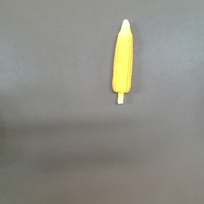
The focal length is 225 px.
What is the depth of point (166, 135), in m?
0.641
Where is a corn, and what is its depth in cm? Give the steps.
Pixel: (123, 53)
Edges: (120, 104), (125, 19)
Size in pixels = √((125 − 120)² + (104 − 19)²) = 85 px
Real size ≈ 21.1 cm
Depth = focal length × real size ÷ size in pixels = 225 × 21.1 ÷ 85 = 55.9 cm
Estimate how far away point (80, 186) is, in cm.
69.0
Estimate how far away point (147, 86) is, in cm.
61.5
